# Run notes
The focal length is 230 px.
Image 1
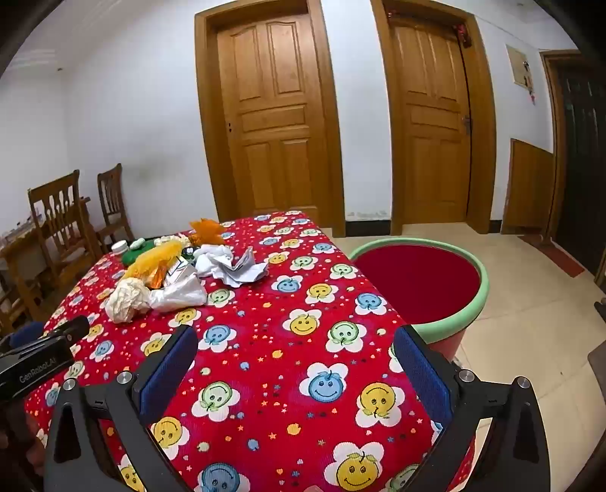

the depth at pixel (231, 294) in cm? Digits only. 28.3
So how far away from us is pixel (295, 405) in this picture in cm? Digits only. 14.5
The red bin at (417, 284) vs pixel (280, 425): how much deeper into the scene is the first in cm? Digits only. 31.5
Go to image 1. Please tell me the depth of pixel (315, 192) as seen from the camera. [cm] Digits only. 181.5
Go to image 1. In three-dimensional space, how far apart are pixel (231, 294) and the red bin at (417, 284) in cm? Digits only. 37.2
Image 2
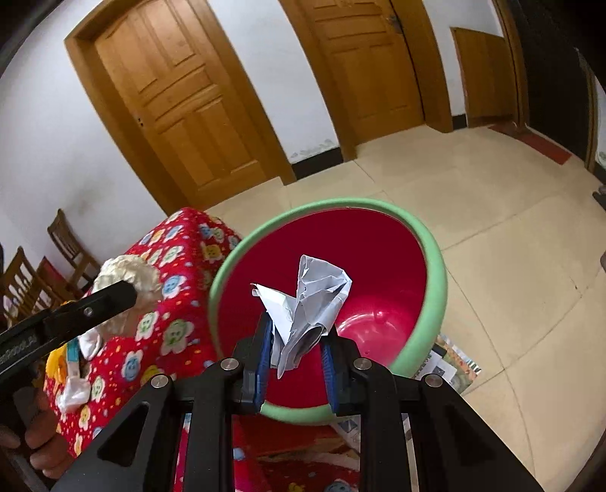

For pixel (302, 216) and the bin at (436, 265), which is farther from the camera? pixel (302, 216)
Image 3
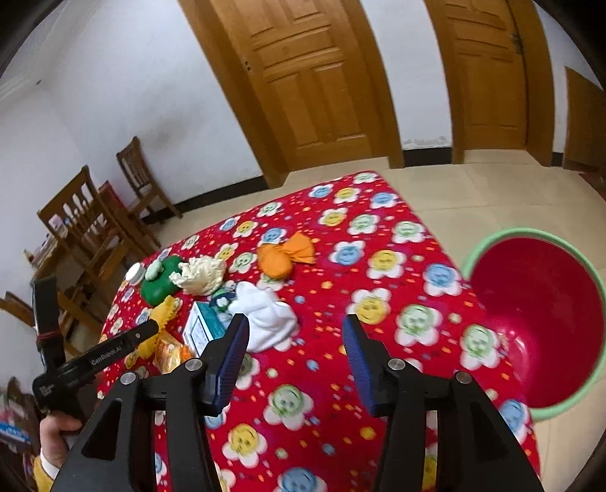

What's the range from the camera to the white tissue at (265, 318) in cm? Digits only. 19.3
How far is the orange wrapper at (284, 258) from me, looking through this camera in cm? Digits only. 25.1
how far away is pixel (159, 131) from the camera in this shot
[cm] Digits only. 142.1
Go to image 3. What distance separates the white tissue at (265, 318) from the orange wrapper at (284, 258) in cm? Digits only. 7.9
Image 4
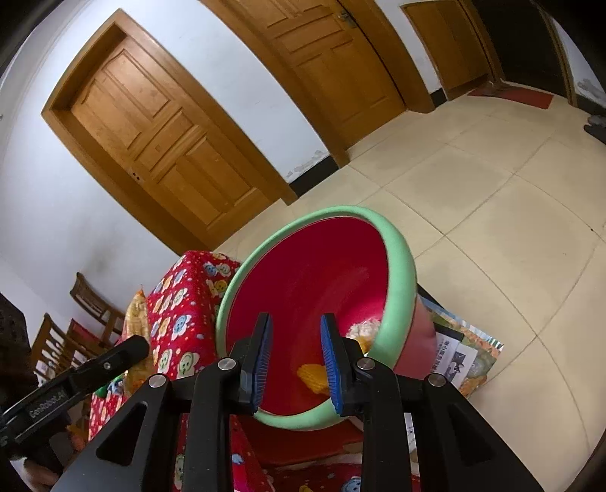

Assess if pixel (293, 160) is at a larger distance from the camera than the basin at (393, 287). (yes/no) Yes
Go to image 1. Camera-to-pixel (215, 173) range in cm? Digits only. 160.5
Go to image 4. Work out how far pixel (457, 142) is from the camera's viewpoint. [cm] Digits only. 97.7
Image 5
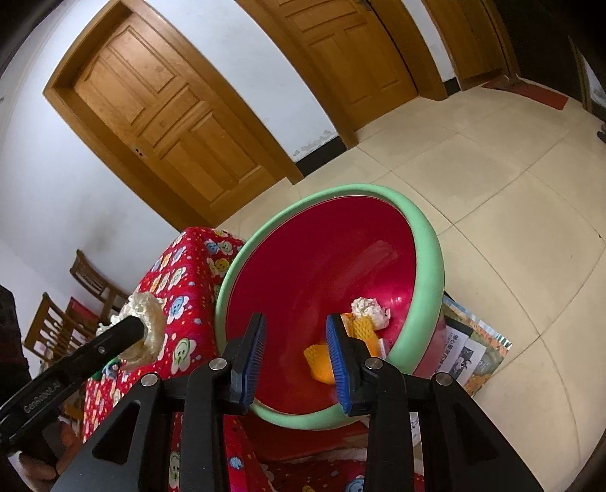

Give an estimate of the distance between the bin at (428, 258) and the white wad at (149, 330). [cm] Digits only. 18.6
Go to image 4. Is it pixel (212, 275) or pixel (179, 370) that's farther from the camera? pixel (212, 275)
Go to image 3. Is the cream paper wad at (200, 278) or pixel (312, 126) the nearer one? cream paper wad at (200, 278)
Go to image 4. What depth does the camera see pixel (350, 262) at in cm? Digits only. 32.5
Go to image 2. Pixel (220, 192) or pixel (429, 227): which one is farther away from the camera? pixel (220, 192)
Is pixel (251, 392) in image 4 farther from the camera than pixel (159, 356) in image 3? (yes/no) No
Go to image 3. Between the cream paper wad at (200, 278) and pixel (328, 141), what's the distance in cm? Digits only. 157.8
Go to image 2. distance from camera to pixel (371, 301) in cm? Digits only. 39.7
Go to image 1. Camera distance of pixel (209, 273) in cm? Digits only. 32.2
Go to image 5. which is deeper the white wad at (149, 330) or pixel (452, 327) pixel (452, 327)
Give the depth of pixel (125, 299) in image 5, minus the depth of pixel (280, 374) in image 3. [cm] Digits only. 172.2
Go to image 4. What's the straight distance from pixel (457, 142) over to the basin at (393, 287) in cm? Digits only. 137.0
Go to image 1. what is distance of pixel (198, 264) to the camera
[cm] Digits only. 32.4
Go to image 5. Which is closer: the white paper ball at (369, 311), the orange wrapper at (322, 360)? orange wrapper
